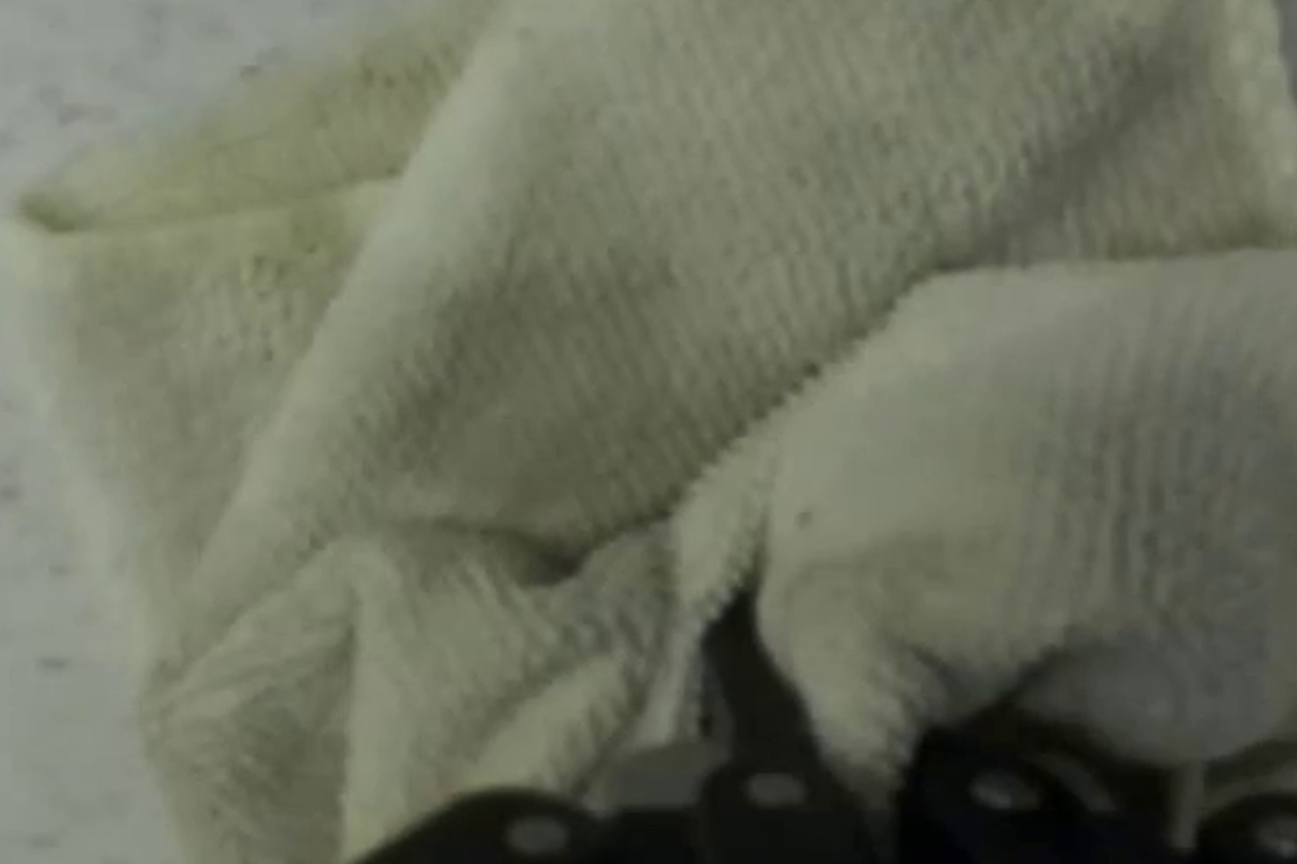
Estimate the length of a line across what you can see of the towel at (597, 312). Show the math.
True span ≈ 12.3 cm
Edges: (70, 461), (1296, 115)
Span in the image = √((1296 - 70)² + (461 - 115)²) = 1274 px
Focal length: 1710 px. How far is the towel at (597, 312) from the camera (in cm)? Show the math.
Depth = focal length · true span / span in the image = 1710 · 12.3 / 1274 = 16.5 cm
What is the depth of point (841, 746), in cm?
13.8
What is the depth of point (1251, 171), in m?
0.167
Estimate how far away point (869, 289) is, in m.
0.163
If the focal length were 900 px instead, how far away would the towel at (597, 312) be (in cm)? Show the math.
Depth = focal length · true span / span in the image = 900 · 12.3 / 1274 = 8.7 cm
